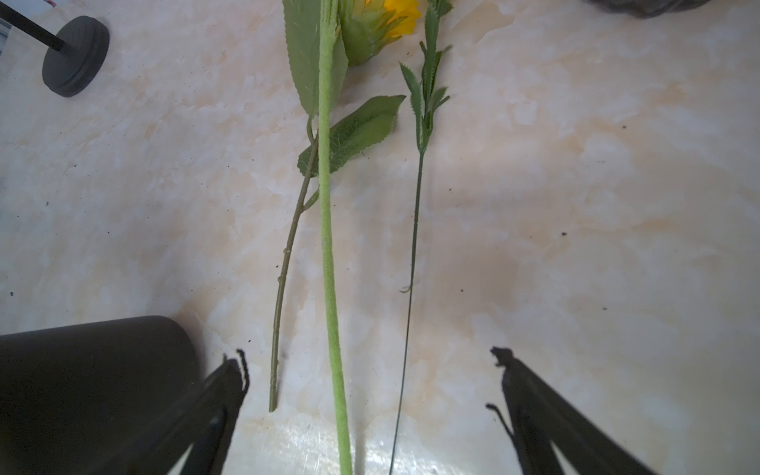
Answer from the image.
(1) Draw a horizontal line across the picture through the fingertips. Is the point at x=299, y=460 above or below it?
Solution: below
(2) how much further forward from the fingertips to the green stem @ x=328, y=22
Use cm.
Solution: approx. 14.0 cm
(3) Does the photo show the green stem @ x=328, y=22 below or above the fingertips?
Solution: above
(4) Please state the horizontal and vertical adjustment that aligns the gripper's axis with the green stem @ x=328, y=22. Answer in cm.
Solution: left 2.8 cm and up 12.1 cm
